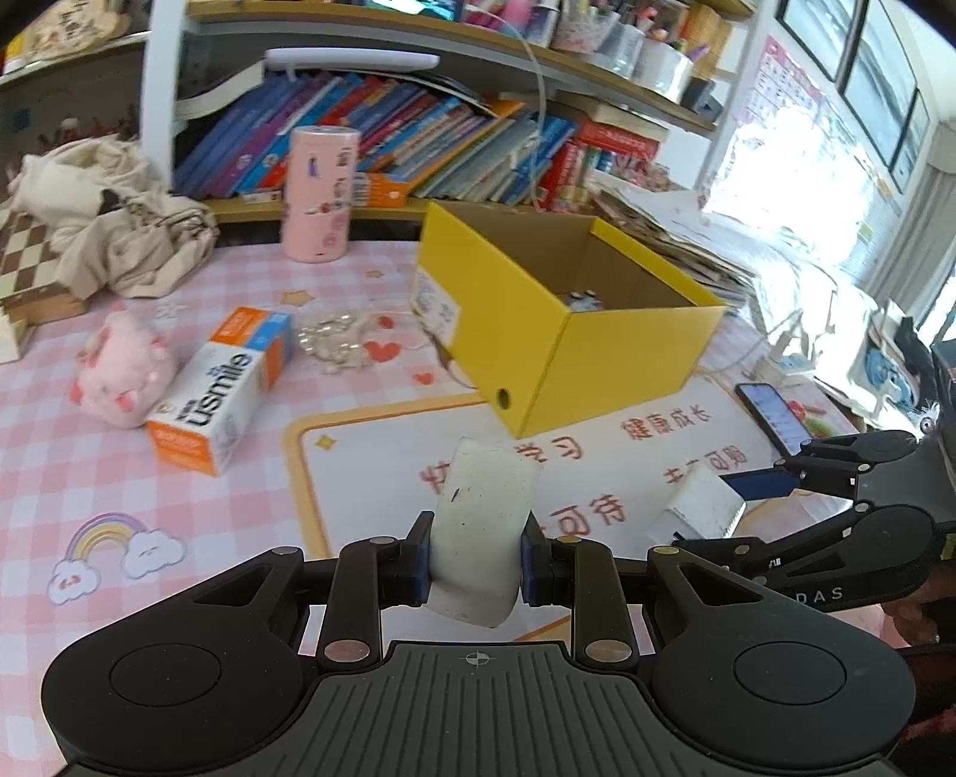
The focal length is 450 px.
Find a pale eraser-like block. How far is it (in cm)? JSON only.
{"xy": [481, 526], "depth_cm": 12.6}
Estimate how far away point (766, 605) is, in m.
0.062
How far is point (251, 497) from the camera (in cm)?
25.6
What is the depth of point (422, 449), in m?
0.324
